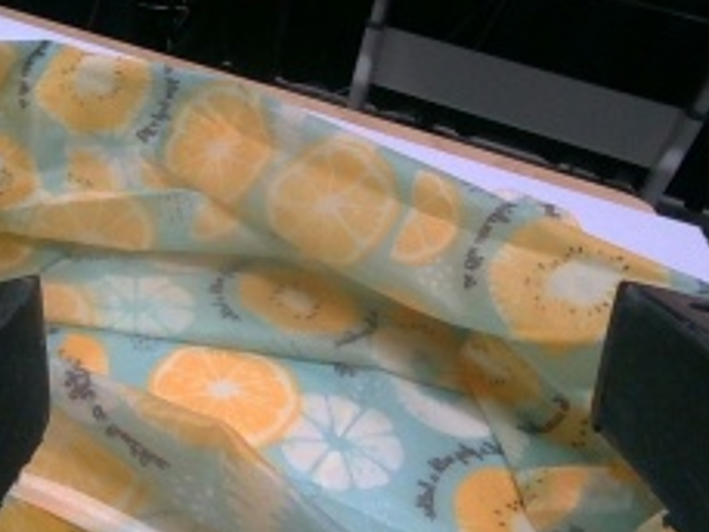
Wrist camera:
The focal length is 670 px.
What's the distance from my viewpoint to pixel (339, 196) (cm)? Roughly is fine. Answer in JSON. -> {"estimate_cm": 24}
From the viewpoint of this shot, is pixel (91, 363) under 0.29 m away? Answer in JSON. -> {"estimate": true}
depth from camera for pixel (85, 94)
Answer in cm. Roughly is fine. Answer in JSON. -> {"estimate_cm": 26}
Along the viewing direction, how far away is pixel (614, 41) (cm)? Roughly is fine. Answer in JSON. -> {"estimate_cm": 174}
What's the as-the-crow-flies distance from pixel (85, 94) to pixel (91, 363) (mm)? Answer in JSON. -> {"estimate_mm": 113}
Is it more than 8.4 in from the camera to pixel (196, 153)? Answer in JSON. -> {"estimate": true}
